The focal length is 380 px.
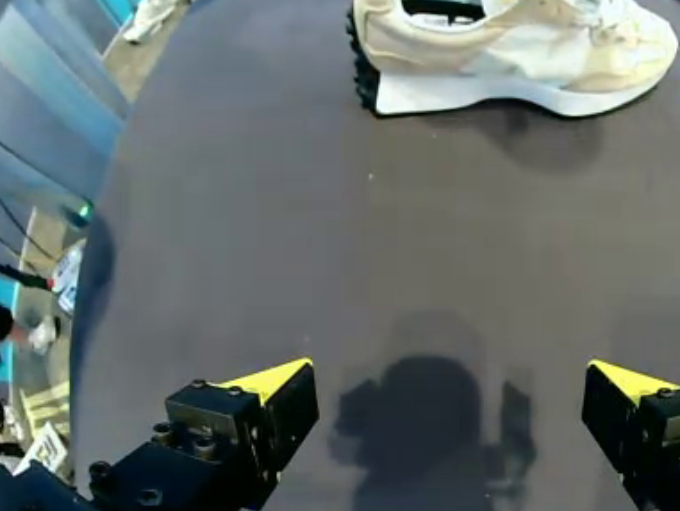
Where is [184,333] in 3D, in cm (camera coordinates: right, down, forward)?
(-13.2, 6.3, 29.0)

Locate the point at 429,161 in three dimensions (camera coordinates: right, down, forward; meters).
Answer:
(0.066, -0.071, 0.271)

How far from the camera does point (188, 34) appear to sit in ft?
1.288

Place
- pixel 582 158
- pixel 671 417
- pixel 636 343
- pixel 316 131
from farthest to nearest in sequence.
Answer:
pixel 316 131 > pixel 582 158 > pixel 636 343 > pixel 671 417

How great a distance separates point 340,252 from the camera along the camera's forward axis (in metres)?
0.271

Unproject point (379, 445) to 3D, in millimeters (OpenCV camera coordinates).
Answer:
(19, 129, 234)

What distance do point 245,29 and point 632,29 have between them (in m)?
0.387

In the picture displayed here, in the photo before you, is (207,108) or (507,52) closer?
(507,52)

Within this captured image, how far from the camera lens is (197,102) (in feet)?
1.148

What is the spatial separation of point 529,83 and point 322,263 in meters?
0.202

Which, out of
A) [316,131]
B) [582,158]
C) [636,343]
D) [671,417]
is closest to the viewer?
[671,417]

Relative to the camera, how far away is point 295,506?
0.780 feet

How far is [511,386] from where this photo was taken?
0.220 meters

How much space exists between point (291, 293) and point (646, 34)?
34.6 centimetres

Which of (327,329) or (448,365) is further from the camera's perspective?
(327,329)

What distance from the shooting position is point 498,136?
0.262 m

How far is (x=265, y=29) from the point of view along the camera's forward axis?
1.170ft

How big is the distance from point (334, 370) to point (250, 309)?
7.8 cm

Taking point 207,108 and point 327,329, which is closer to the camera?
point 327,329

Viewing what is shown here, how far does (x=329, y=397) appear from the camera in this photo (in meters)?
0.250

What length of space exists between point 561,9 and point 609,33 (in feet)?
0.166

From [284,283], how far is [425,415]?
0.135 metres

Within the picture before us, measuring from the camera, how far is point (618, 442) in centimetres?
7.0
